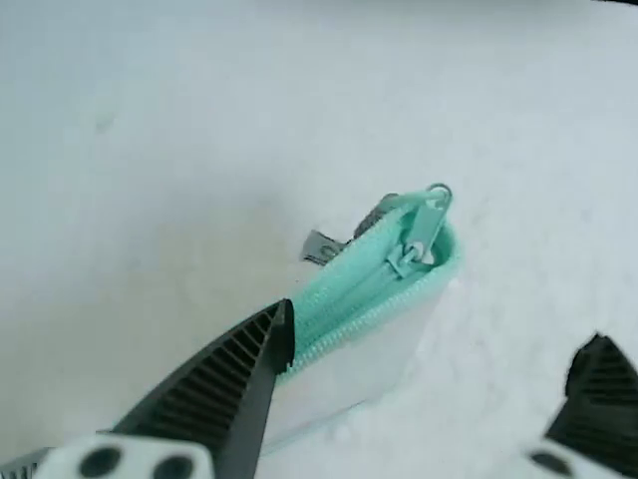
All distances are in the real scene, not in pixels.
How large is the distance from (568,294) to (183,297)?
28.9cm

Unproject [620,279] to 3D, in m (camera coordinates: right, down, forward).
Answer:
(0.205, 0.028, 0.318)

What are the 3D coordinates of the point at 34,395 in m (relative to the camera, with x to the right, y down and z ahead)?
(-0.234, 0.123, 0.356)

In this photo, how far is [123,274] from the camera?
0.374 metres

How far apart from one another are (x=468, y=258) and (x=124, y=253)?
0.280m

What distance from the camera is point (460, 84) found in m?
0.381

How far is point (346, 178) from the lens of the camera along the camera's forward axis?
37.1cm

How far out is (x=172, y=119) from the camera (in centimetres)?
41.2

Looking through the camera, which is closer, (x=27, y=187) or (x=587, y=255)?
(x=587, y=255)

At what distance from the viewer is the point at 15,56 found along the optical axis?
46.0cm

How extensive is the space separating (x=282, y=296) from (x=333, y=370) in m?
0.068

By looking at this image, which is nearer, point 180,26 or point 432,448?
point 432,448

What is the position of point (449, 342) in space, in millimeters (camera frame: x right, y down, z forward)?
(85, 73, 322)

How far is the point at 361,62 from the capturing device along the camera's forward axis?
401 mm

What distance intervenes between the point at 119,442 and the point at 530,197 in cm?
33.5

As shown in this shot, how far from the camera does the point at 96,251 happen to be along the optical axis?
0.384 metres

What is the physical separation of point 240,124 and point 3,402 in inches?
11.77

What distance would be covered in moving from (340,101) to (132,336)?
260mm

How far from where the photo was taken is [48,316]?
1.225 ft

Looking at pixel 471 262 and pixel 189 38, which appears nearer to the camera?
pixel 471 262

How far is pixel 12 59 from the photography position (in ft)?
1.510
